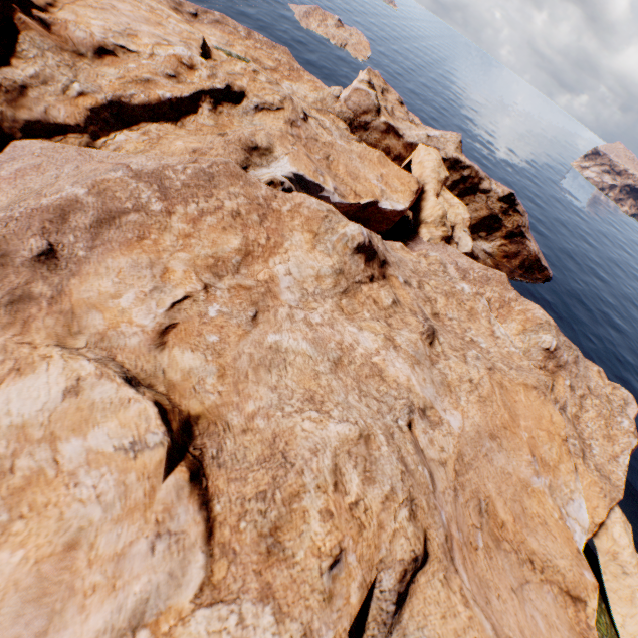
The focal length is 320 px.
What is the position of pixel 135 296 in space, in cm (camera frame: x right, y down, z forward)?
(-927, -111, 1619)

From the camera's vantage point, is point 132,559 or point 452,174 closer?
point 132,559

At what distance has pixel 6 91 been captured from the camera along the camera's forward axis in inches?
833

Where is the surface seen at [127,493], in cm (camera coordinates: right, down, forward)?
(-661, 602, 1105)

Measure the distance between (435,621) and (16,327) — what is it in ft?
67.3

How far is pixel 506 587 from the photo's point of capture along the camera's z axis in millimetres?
15548

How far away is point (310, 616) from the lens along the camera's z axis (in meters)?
10.8

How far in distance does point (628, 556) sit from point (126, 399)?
136ft

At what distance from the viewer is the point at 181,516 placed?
1146 centimetres

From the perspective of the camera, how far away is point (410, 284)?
2878cm

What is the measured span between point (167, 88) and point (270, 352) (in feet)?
88.6

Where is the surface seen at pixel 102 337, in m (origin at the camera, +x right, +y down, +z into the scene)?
(-9.85, 0.83, 14.64)

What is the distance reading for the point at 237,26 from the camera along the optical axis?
50.5m

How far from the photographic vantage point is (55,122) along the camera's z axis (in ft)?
75.0

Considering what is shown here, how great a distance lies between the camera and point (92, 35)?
91.9 ft

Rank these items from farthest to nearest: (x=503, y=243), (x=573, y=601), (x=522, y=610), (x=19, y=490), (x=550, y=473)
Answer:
(x=503, y=243) → (x=550, y=473) → (x=573, y=601) → (x=522, y=610) → (x=19, y=490)

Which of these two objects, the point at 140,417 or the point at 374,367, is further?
the point at 374,367

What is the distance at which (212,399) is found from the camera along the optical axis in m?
15.0

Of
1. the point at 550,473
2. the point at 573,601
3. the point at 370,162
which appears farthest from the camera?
the point at 370,162

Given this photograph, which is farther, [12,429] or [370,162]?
[370,162]

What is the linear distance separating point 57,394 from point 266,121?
3220 centimetres

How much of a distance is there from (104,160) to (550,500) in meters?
35.8

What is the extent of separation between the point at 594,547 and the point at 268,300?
138 feet
